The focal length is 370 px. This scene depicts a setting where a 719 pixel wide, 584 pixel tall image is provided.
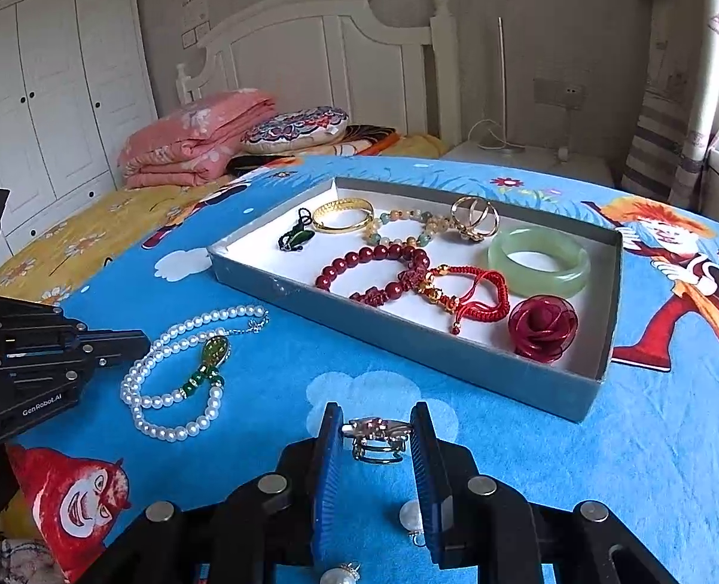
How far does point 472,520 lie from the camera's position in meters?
0.07

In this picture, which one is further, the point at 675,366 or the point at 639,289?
the point at 639,289

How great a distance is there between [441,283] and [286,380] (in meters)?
0.12

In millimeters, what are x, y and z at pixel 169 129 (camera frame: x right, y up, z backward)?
(-775, 679, -1263)

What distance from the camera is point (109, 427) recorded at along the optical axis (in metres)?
0.19

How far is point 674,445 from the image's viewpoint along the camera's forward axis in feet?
0.41

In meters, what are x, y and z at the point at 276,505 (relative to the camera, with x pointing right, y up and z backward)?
(-0.019, -0.046, -0.069)

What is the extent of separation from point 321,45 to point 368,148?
0.58 metres

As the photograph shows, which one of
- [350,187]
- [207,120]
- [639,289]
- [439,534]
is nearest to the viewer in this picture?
[439,534]

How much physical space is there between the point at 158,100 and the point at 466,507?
2.65 metres

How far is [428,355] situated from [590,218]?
0.879ft

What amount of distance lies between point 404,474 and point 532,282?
14.7cm

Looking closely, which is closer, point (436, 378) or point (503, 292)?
point (436, 378)

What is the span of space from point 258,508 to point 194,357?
189 millimetres

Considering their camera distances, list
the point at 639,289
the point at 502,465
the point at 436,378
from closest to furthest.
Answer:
the point at 502,465, the point at 436,378, the point at 639,289

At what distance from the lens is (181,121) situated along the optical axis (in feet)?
4.01

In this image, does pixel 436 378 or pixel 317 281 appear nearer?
pixel 436 378

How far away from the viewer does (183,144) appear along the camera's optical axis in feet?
4.00

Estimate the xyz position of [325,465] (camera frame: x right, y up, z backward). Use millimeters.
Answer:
(-9, -43, -84)

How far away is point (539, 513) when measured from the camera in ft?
0.22

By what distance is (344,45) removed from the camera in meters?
1.21

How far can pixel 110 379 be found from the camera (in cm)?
22.5

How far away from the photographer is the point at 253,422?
182 millimetres
